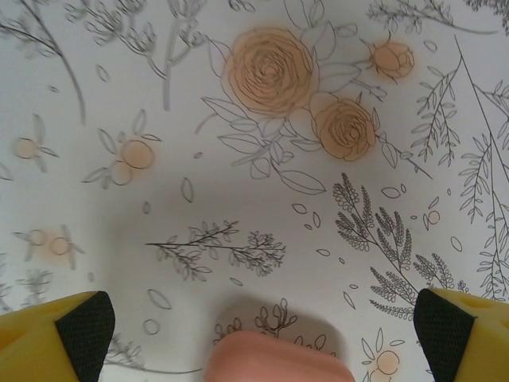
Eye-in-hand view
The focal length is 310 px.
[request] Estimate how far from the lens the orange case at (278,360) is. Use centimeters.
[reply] About 11.7 cm.
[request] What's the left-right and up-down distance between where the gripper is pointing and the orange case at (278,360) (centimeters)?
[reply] Right by 0.6 cm, down by 3.6 cm.
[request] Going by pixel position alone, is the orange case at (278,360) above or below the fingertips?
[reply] Below.
